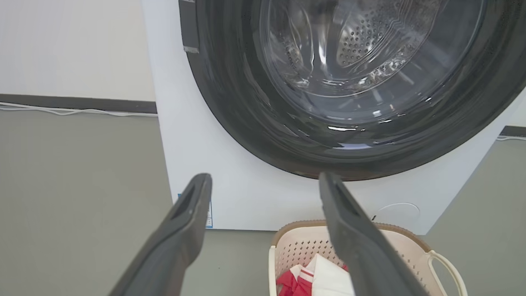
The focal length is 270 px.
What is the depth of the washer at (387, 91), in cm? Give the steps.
True size ≈ 52.7 cm
Edge pixels: (155, 91), (524, 91)
Apparent size = 524 - 155 = 369 px
Depth = focal length × true size / apparent size = 270 × 52.7 / 369 = 38.6 cm
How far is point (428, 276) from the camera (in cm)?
46.5
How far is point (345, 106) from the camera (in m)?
0.46
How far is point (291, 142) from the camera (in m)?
0.45
